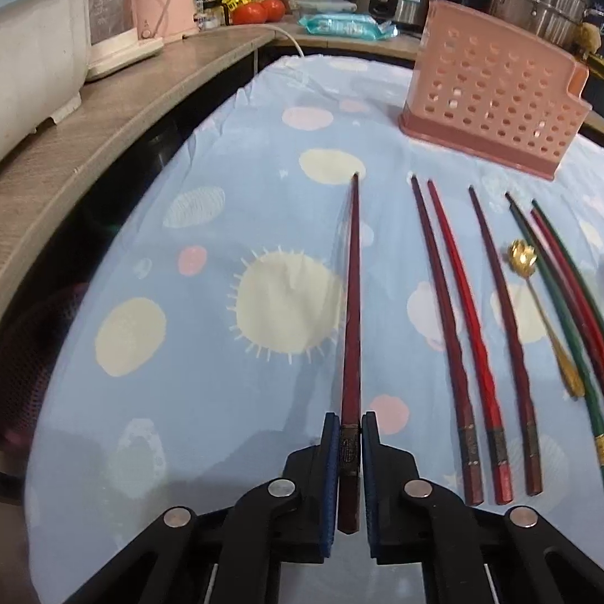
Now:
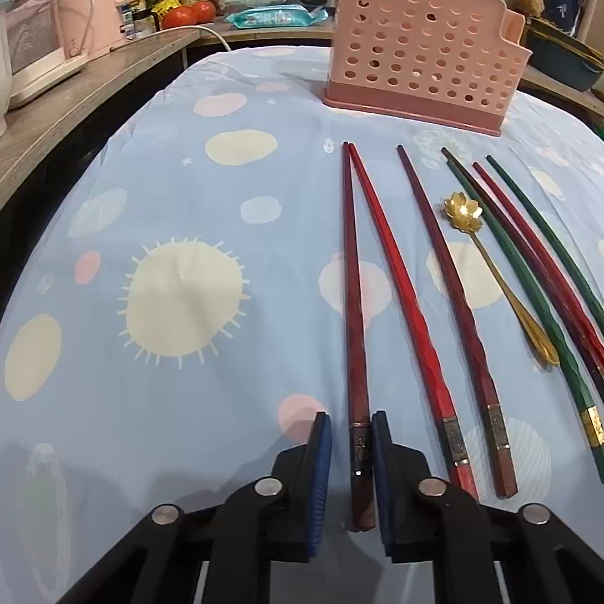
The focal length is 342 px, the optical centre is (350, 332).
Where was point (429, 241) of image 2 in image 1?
[493, 281]
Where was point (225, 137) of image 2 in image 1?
[316, 154]
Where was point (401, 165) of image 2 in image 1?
[472, 206]
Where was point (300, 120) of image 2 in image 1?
[384, 148]
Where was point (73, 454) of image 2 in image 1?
[177, 431]
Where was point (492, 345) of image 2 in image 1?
[535, 375]
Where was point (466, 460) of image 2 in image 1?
[507, 464]
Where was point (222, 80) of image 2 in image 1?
[304, 90]
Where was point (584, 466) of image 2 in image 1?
[594, 480]
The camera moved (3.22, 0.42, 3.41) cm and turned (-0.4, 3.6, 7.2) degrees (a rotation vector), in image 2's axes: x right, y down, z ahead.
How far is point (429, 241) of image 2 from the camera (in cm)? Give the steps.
Same point in image 1: (493, 281)
Lens distortion: too large to triangulate
Depth ≈ 18.1 cm
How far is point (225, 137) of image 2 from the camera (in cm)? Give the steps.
Same point in image 1: (316, 154)
Lens distortion: too large to triangulate
Depth ≈ 21.4 cm
